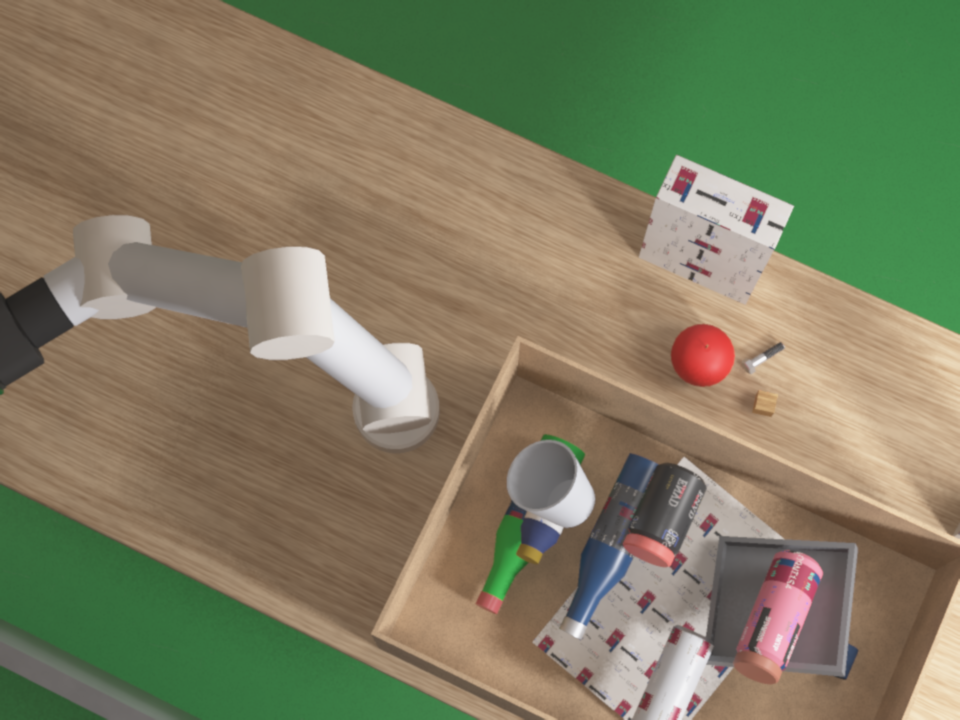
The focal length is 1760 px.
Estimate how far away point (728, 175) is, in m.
3.373
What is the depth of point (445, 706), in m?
3.114
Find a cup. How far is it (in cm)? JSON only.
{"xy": [550, 484], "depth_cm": 214.9}
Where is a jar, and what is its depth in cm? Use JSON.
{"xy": [664, 514], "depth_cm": 207.4}
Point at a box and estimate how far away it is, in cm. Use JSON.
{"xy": [713, 229], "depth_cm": 213.8}
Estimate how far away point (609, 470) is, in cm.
227.4
